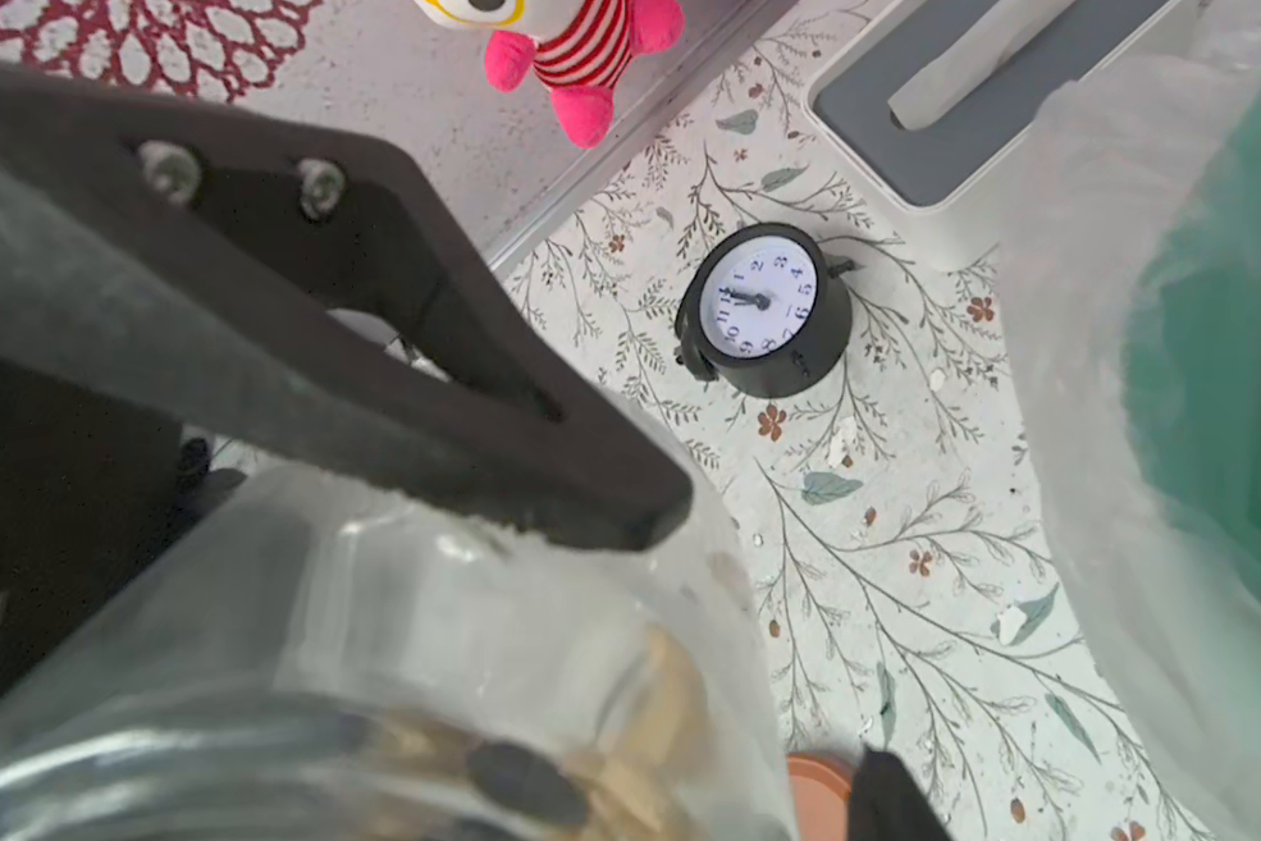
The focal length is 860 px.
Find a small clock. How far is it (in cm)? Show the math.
Pixel: (763, 323)
Edges: (742, 391), (792, 227)
Span in pixels = √((792 - 742)² + (391 - 227)²) = 171 px
Actual span ≈ 9.1 cm
Depth = focal length · actual span / span in pixels = 860 · 9.1 / 171 = 45.8 cm
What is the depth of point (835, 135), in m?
0.482
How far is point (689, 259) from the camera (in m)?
0.564
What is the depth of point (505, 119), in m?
0.670
